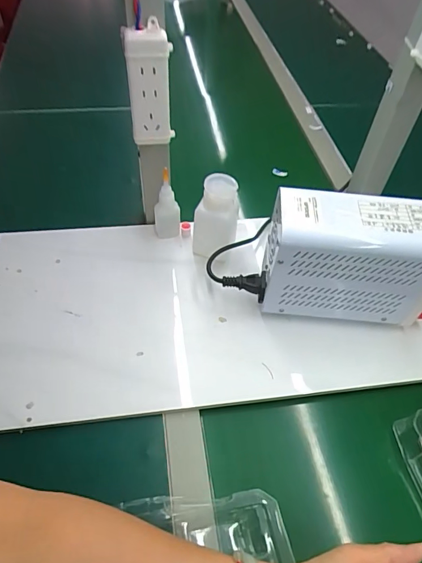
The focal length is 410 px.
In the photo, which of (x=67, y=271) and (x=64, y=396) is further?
(x=67, y=271)

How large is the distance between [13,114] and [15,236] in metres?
0.433

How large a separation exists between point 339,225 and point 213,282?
0.584 ft

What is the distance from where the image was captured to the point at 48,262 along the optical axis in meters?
0.570

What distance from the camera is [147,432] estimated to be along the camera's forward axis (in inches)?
16.95

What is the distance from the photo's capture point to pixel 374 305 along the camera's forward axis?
487mm

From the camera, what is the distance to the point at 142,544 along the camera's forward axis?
0.979ft

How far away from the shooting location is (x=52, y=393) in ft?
1.495

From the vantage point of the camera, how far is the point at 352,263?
17.16 inches

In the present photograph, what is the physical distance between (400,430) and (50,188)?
36.64 inches

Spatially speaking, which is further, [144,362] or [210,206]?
[210,206]

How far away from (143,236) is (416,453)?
450 millimetres

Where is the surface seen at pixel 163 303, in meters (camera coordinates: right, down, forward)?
(-0.063, 0.030, 0.542)

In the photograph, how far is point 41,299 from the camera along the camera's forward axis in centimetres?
53.7

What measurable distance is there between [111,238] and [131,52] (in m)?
0.263

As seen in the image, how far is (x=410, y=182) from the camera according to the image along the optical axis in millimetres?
637

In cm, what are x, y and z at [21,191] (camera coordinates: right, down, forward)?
(-48.3, -22.7, 104.7)

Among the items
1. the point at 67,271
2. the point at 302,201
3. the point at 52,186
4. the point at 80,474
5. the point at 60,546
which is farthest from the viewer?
the point at 52,186

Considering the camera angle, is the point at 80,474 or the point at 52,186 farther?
the point at 52,186

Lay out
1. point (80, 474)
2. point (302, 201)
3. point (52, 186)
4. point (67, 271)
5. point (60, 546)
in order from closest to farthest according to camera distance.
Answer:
point (60, 546), point (80, 474), point (302, 201), point (67, 271), point (52, 186)

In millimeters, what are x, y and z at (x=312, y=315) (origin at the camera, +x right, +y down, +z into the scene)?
(128, 43, 509)

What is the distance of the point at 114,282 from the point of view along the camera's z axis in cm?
55.9

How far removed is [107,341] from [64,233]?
20.4 cm
